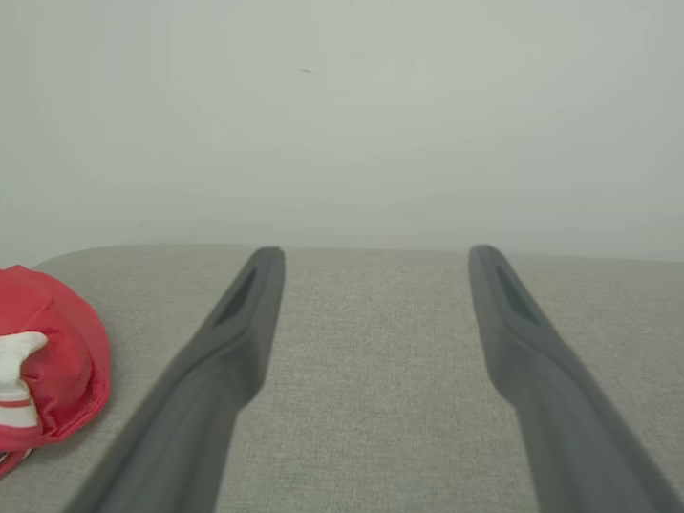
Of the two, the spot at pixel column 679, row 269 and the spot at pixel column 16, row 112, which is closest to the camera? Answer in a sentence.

The spot at pixel column 679, row 269 sits closer.

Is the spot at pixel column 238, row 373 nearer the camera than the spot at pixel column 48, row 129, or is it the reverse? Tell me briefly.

The spot at pixel column 238, row 373.

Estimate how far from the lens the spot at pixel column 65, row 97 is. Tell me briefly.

Estimated at 66.9cm.

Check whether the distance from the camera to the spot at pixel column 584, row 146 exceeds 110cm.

nope

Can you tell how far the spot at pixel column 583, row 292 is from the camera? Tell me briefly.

About 39.9cm.

